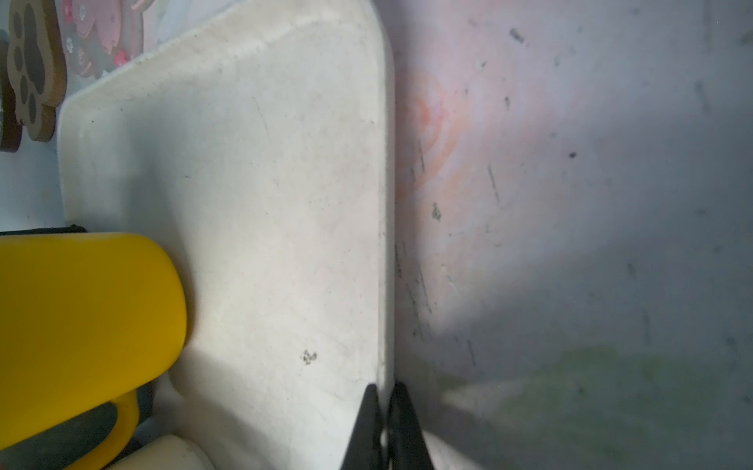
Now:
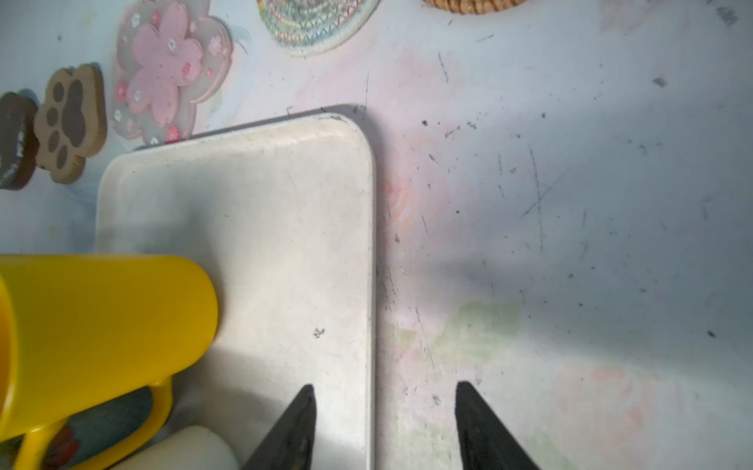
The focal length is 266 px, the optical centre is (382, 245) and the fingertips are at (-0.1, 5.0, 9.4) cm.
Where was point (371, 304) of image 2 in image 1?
[385, 328]
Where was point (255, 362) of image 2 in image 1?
[235, 379]
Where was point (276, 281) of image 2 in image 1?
[250, 274]
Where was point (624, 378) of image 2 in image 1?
out of view
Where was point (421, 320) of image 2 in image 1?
[477, 364]
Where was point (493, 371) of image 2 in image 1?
out of view
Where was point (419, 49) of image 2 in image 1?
out of view
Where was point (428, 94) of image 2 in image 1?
out of view
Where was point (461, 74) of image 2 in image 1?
out of view
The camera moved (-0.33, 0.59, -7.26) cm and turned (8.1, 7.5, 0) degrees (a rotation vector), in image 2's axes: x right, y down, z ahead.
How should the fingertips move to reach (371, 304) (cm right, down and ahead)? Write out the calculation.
Same point in image 1: (385, 328)
Lens distortion: small
Corrected for the turn = (385, 328) rotated by (-8.1, -7.5, 0) degrees = (349, 372)
Parallax in y = 372 - 304 = 68 px
Pixels from centre = 372 - 245 = 127 px
Depth = (focal length · move down - pixels from centre · move ahead) / parallax = (266 · 0.59 - 127 · (-7.26)) / 68 = (156.94 - (-922.02)) / 68 = 1078.96 / 68 = 15.9 cm
Right of the camera ≈ -0.6 cm
Down from the camera ≈ 3.3 cm
From the fingertips = (right, down, depth) - fingertips = (-0.6, 3.3, 15.9) - (-0.1, 5.0, 9.4) = (-0.5, -1.7, 6.5) cm
Between the fingers? no
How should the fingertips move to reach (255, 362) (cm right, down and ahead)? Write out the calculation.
Same point in image 1: (235, 379)
Lens distortion: small
Corrected for the turn = (235, 379) rotated by (-8.1, -7.5, 0) degrees = (168, 446)
Parallax in x = 168 - 255 = -87 px
Pixels from centre = 168 - 382 = -214 px
Depth = (focal length · move right - pixels from centre · move ahead) / parallax = (266 · (-0.33) - (-214) · (-7.26)) / (-87) = (-87.78 - 1553.64) / (-87) = -1641.42 / (-87) = 18.9 cm
Right of the camera ≈ -9.0 cm
Down from the camera ≈ 7.8 cm
From the fingertips = (right, down, depth) - fingertips = (-9.0, 7.8, 18.9) - (-0.1, 5.0, 9.4) = (-8.9, 2.8, 9.5) cm
Between the fingers? no
